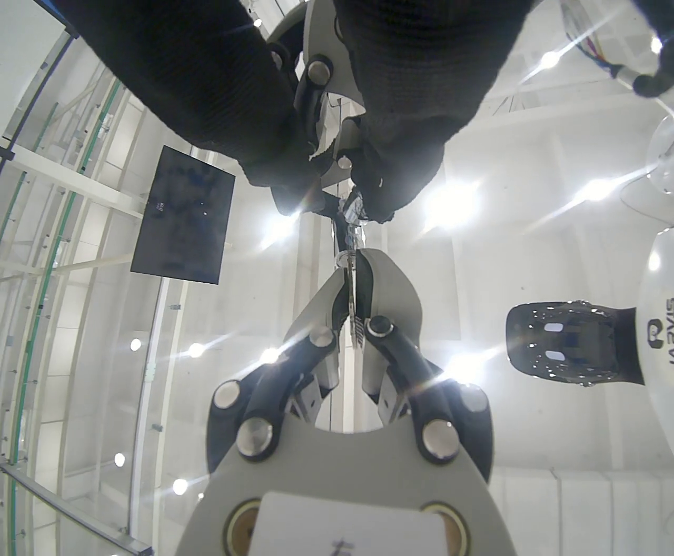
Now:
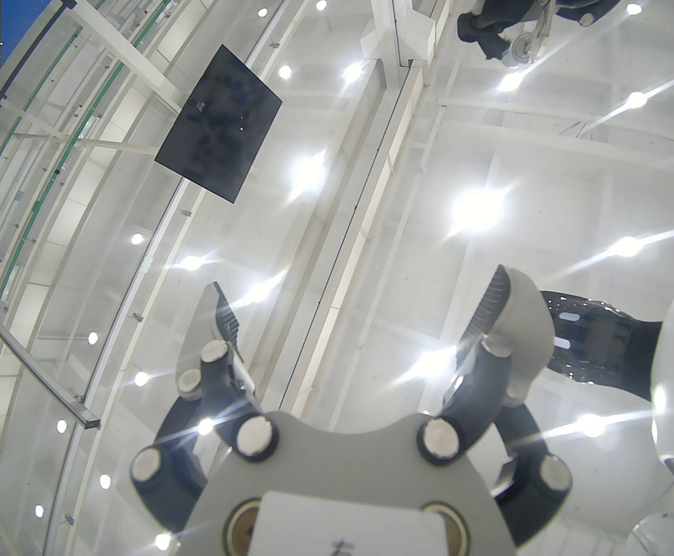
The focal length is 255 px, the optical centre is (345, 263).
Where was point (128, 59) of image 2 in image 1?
[78, 187]
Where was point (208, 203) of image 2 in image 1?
[195, 288]
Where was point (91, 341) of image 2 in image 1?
[119, 463]
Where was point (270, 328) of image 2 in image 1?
hidden
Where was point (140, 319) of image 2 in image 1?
[160, 428]
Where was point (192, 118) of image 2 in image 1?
[157, 216]
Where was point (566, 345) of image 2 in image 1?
[561, 357]
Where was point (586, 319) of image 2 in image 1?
[571, 324]
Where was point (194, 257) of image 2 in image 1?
[196, 343]
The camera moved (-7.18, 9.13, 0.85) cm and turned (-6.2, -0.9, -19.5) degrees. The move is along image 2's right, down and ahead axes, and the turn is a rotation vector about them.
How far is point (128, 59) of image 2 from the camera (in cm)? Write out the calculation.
In image 1: (78, 187)
Lens distortion: too large to triangulate
Depth ~ 203.0 cm
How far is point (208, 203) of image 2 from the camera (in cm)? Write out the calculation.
In image 1: (195, 288)
Lens distortion: small
With the camera's turn undone = (195, 288) rotated by (6.2, 0.9, 19.5) degrees = (204, 210)
Shift in y = 210 - 203 = 7 px, too small to triangulate
Depth ~ 412.7 cm
